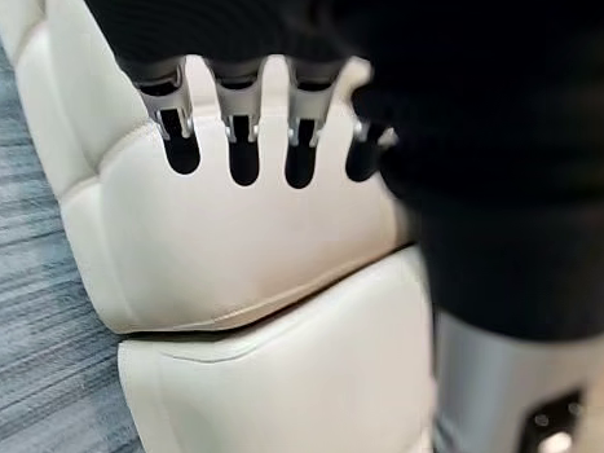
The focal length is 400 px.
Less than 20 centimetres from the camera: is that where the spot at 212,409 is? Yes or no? No
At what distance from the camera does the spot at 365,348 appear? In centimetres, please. 43.5
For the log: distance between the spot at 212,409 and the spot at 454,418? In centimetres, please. 36.3
